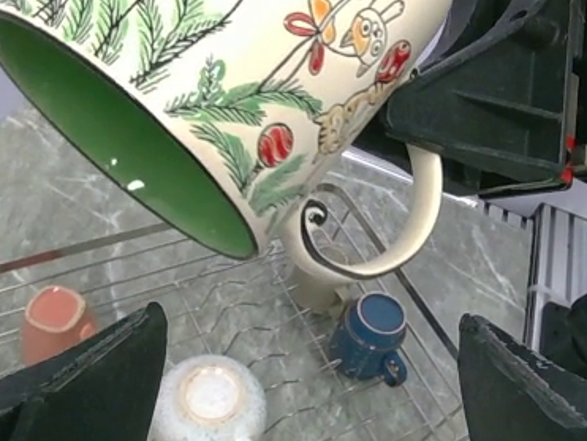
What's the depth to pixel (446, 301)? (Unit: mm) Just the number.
753
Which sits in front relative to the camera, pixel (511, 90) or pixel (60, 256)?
pixel (511, 90)
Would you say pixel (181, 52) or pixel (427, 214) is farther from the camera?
pixel (427, 214)
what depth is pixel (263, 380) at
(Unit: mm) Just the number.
637
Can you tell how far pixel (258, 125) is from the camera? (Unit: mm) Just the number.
160
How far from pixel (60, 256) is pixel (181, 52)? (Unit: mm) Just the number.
586
